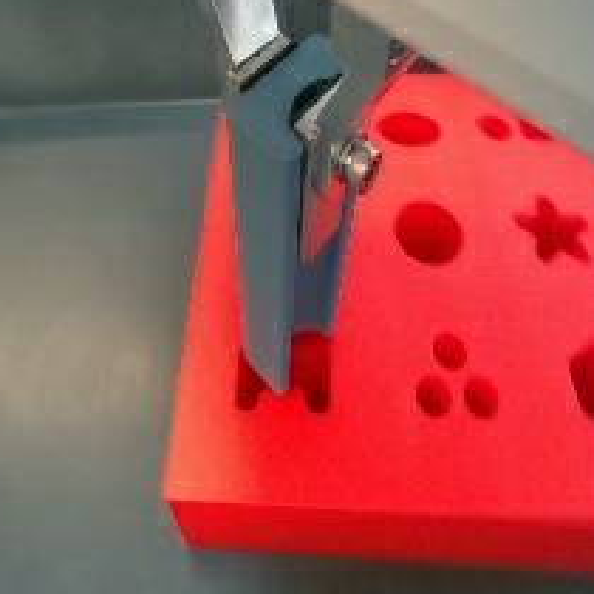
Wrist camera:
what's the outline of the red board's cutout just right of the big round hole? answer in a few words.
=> a five-pointed star
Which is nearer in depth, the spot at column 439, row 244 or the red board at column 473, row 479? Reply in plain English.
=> In this photo, of the spot at column 439, row 244 and the red board at column 473, row 479, the one closer to the camera is the red board at column 473, row 479.
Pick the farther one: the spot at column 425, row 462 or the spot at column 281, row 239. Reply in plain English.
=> Of the spot at column 425, row 462 and the spot at column 281, row 239, the one sitting further away is the spot at column 425, row 462.
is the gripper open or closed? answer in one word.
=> closed
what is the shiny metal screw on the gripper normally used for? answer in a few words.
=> fastening parts together
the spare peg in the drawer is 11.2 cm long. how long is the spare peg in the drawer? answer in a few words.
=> 11.2 cm
